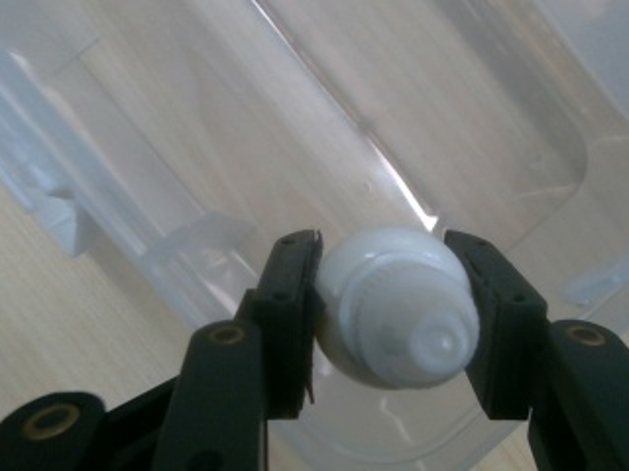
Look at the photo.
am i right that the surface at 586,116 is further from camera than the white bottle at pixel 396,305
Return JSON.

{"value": true}

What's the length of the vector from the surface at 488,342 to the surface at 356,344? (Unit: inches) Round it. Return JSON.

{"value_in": 1}

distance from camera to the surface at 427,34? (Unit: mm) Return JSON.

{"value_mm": 217}

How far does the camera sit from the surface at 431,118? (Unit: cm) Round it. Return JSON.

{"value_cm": 22}

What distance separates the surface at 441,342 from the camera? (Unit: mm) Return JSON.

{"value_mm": 70}

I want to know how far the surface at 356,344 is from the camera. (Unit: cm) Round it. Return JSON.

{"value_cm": 8}

